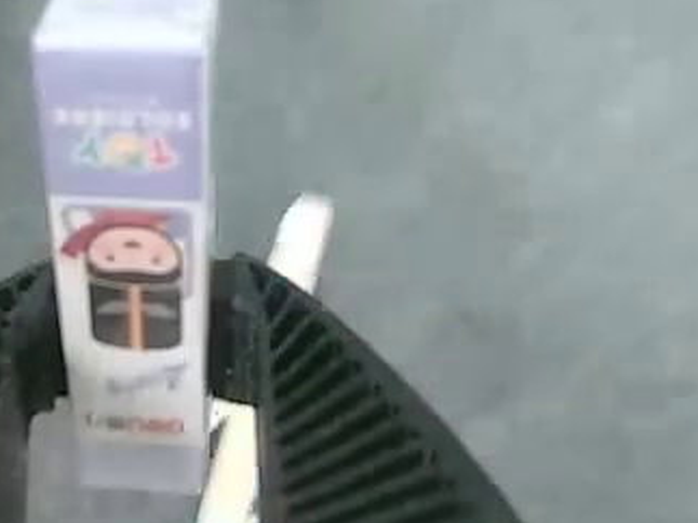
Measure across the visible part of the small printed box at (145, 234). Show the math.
Physical span ≈ 1.9 cm
Opposite edges: (52, 232), (208, 236)
Apparent span = √((208 − 52)² + (236 − 232)²) = 156 px
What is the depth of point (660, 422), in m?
0.250
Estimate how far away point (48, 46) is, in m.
0.108
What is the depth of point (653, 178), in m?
0.255
